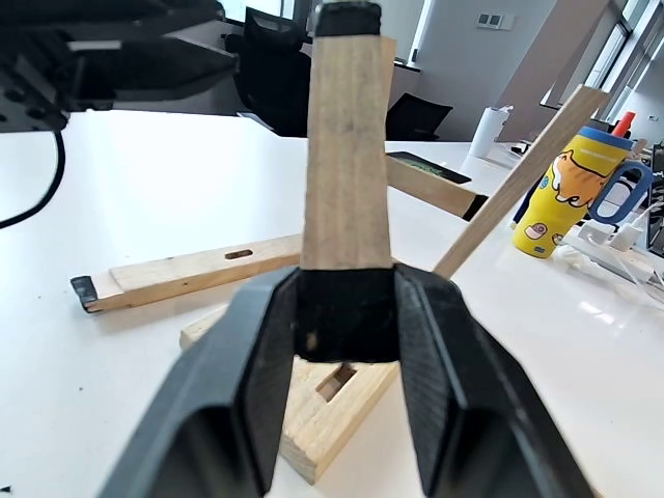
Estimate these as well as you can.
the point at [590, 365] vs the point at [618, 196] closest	The point at [590, 365]
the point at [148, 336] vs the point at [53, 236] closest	The point at [148, 336]
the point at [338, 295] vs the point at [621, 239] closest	The point at [338, 295]
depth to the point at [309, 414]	19.5 cm
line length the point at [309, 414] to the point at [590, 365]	32.2 cm
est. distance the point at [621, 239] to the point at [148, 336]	76.0 cm
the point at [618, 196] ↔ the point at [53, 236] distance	76.7 cm
